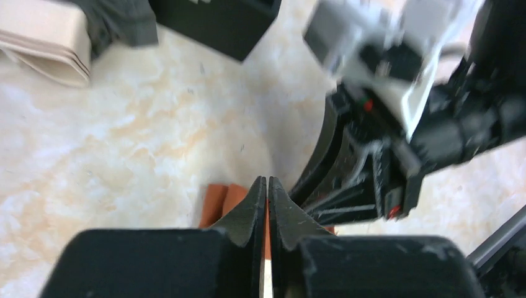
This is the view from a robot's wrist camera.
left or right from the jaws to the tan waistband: left
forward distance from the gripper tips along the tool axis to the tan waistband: 6.6 centimetres
